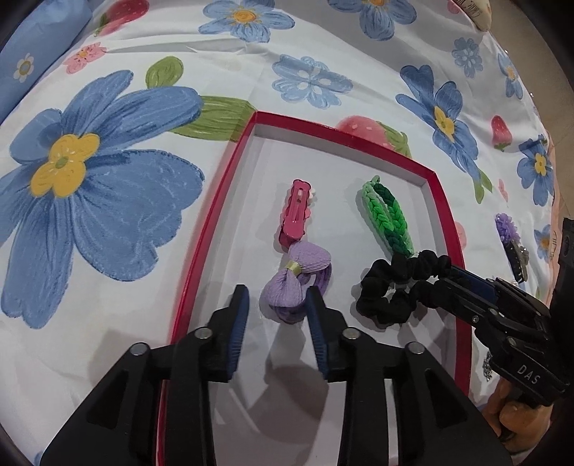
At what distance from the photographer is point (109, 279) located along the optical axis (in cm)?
10.6

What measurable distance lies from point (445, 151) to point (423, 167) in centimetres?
15.8

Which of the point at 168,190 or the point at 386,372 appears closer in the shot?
the point at 386,372

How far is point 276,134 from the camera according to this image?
197 mm

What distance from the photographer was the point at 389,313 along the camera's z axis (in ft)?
0.413

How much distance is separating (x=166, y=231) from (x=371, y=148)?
201mm

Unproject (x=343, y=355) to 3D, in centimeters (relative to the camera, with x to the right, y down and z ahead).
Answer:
(2.5, 4.4, 7.1)

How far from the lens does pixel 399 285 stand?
144 mm

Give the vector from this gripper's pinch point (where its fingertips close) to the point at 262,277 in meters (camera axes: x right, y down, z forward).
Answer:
(-0.009, -0.008, 0.008)

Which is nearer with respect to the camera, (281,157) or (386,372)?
(386,372)

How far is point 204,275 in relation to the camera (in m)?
0.125

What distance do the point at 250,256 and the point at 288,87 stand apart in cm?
22.9

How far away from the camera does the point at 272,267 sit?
0.143 metres

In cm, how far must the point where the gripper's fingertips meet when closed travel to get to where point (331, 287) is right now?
4.1

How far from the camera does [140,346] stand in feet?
0.219

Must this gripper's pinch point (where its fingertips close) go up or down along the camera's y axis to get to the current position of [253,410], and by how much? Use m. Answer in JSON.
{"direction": "down", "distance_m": 0.067}

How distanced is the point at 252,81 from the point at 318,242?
0.210 meters

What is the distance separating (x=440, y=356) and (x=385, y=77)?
1.374ft

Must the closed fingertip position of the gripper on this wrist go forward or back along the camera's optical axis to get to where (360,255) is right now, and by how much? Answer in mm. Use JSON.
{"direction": "forward", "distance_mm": 32}

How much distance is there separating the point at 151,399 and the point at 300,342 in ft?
0.309

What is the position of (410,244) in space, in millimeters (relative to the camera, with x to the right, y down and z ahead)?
(115, 8, 164)

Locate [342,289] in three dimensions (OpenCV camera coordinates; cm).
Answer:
(4.6, 3.8, 14.7)

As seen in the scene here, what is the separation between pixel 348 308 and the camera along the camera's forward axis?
0.464ft

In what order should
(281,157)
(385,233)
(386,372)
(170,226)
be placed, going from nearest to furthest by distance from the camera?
1. (386,372)
2. (170,226)
3. (385,233)
4. (281,157)

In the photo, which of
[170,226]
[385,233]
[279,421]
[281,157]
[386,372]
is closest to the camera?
[386,372]

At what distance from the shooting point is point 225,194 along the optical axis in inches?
5.81

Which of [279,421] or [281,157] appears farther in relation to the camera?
[281,157]
